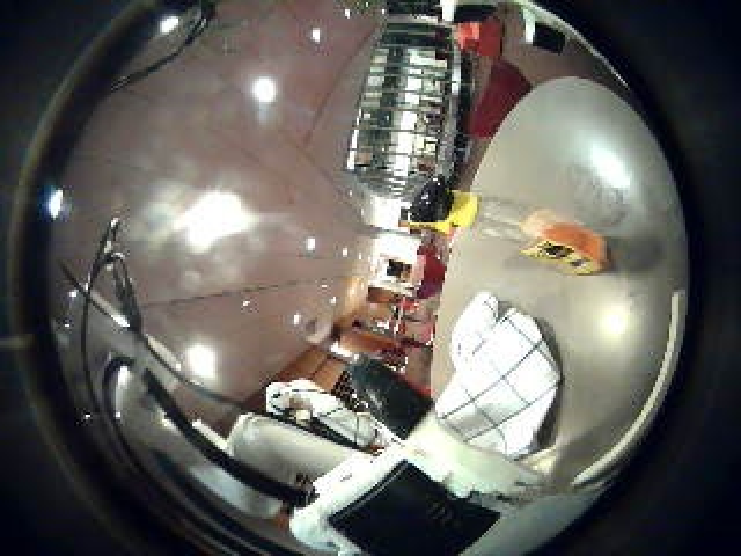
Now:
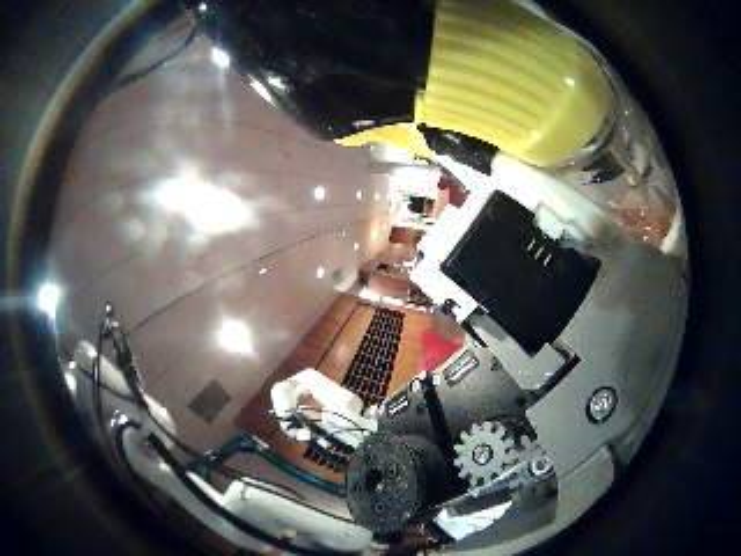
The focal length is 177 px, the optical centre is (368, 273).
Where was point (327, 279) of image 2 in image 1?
[302, 327]
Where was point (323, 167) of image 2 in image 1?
[317, 220]
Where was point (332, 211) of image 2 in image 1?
[318, 263]
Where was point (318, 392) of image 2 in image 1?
[309, 397]
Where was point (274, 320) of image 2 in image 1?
[244, 356]
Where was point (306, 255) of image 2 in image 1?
[286, 300]
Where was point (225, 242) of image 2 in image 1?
[219, 266]
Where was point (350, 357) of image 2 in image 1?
hidden
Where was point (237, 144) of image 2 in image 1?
[252, 182]
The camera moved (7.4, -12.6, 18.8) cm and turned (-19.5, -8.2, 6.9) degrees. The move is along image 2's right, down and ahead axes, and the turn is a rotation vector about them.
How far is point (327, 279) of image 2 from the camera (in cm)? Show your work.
In image 1: (302, 327)
Lens distortion: small
With the camera's turn undone = (302, 327) rotated by (19.5, 8.2, -6.9) degrees = (335, 270)
Parallax in y = 270 - 279 = -9 px, too small to triangulate
Estimated depth: about 352.0 cm
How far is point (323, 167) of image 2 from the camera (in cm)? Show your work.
In image 1: (317, 220)
Lens distortion: too large to triangulate
Estimated depth: about 275.4 cm
